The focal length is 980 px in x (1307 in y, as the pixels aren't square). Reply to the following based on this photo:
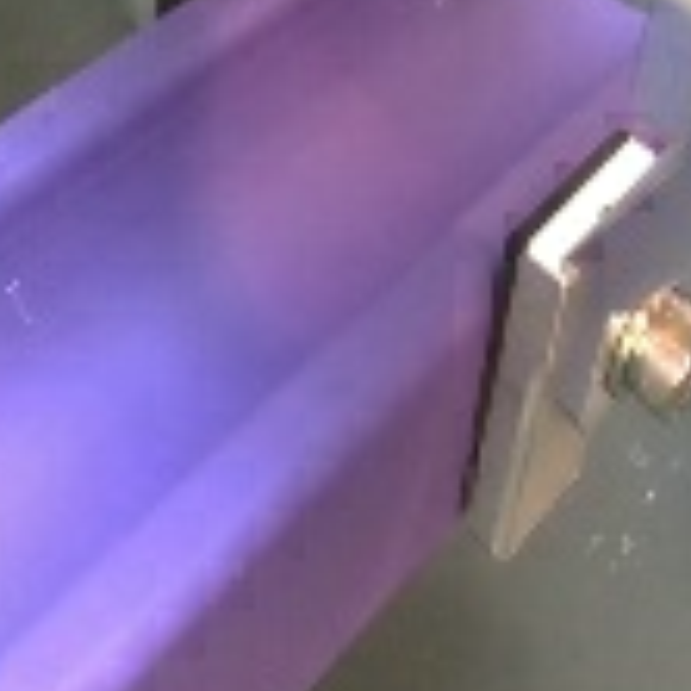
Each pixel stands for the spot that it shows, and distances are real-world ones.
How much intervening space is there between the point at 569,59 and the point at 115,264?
86 mm

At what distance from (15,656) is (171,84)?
0.240ft

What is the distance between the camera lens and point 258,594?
11.2 centimetres

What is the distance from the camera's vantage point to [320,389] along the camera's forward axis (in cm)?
11.7

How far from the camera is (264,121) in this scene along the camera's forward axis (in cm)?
15.1

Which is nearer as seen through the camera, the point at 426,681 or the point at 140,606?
the point at 140,606

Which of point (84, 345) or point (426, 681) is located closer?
point (84, 345)

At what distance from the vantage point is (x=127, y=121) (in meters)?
0.143

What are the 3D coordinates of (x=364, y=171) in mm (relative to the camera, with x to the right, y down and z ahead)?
(3, -19, 147)

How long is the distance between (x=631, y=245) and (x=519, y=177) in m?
0.021

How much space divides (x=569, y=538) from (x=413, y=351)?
0.120 meters

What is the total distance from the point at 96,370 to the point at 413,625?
0.369ft

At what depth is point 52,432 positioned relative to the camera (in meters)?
0.115

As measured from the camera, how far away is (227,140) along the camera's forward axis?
0.147 m

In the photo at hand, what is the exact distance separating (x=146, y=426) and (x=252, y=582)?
0.064 feet

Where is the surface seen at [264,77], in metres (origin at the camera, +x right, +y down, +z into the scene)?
(-0.013, -0.031, 0.156)

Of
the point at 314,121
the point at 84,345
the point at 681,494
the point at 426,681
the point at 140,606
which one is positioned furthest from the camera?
the point at 681,494

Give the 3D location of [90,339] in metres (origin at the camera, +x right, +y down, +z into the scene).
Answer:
(-0.032, -0.001, 0.123)

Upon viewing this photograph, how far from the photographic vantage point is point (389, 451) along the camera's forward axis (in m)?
0.122

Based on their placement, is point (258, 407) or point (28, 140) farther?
point (28, 140)

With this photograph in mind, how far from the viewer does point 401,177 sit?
0.148 m

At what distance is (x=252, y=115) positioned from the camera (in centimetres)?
15.2

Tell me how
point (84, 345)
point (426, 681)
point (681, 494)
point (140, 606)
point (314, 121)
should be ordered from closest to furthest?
point (140, 606)
point (84, 345)
point (314, 121)
point (426, 681)
point (681, 494)
